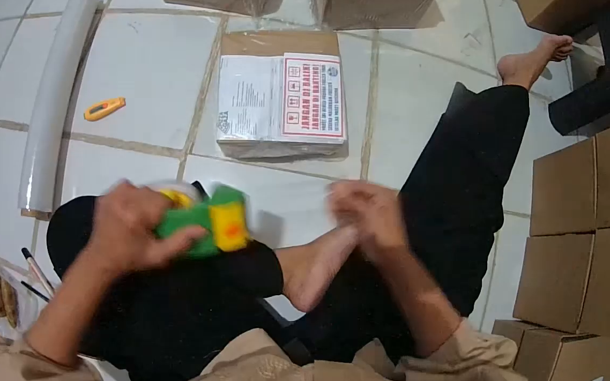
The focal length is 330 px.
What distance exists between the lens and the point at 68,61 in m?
0.519

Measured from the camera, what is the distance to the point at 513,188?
0.623 metres

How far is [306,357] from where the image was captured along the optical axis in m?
0.350

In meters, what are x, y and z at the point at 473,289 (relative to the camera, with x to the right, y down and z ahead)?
(0.286, 0.167, 0.487)

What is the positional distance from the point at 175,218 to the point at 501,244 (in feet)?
2.032

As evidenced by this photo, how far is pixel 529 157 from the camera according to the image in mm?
631

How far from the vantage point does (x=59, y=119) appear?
1.689 feet

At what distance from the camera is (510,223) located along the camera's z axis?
0.605 m

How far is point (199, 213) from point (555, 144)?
80.8cm

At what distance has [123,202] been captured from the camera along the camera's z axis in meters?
0.279

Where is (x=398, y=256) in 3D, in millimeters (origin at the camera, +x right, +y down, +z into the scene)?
(108, 77, 368)

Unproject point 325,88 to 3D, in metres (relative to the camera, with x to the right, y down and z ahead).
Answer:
(0.035, -0.163, 0.510)

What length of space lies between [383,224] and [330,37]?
0.341m

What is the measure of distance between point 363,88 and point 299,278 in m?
0.370

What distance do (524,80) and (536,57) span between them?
6.7 centimetres

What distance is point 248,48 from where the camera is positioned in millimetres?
503

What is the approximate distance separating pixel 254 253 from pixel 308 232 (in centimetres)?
10.0

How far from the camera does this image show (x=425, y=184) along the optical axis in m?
0.559
